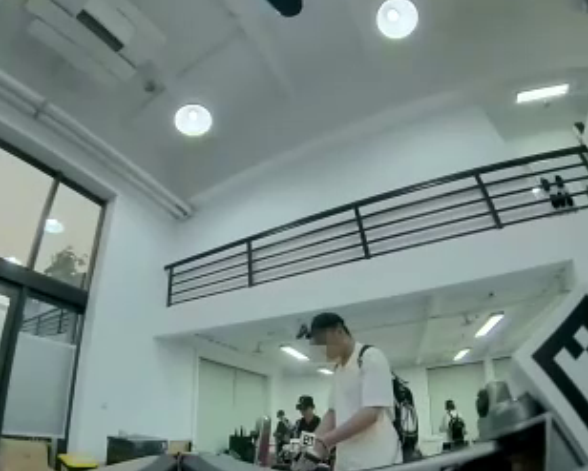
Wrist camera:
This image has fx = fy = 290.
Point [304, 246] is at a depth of 3.68 m.
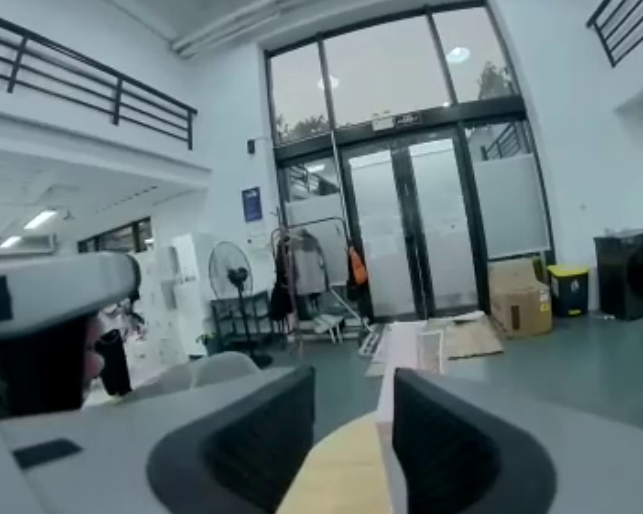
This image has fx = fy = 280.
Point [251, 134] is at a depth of 3.46 m.
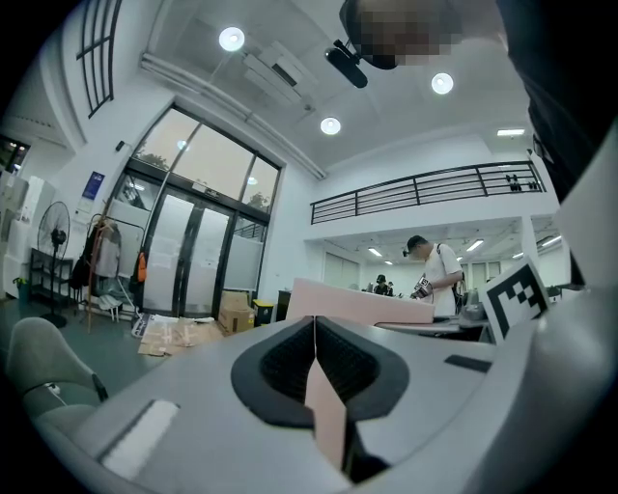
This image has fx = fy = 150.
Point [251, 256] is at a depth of 3.27 m.
